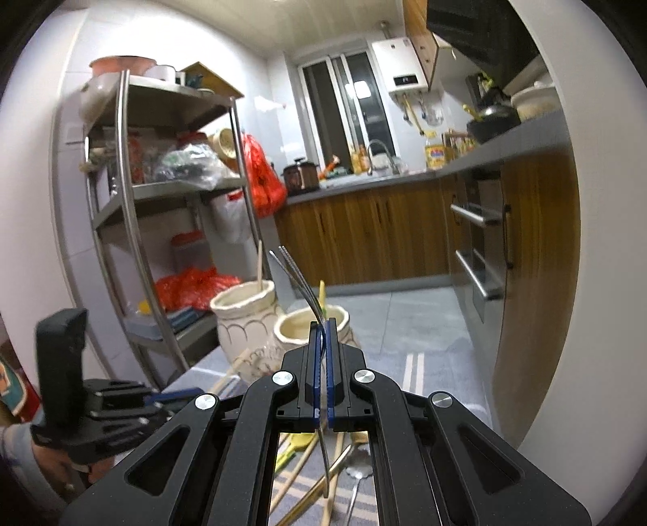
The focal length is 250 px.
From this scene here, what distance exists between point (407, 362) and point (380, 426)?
264 millimetres

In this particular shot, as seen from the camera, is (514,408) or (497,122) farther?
(497,122)

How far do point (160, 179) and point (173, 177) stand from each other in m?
0.05

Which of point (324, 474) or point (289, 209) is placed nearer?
point (324, 474)

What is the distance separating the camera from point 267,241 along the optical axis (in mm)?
1746

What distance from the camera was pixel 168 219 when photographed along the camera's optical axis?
952 mm

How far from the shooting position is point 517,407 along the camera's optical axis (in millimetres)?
363

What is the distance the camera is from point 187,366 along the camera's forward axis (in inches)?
23.66

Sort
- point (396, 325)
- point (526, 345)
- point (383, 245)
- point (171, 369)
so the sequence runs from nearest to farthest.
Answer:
point (526, 345) → point (171, 369) → point (396, 325) → point (383, 245)

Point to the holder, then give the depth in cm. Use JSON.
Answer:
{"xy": [251, 320], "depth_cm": 25.5}

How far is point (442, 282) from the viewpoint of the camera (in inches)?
62.85

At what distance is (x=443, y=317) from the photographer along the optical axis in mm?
1259

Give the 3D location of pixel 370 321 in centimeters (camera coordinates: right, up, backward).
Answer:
(27.3, -31.7, -144.1)

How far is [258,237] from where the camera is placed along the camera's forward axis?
1012 mm

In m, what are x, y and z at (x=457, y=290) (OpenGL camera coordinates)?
(0.809, -0.141, -1.361)

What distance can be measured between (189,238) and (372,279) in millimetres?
1240

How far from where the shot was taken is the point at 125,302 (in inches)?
28.16

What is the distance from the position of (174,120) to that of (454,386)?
4.154 ft
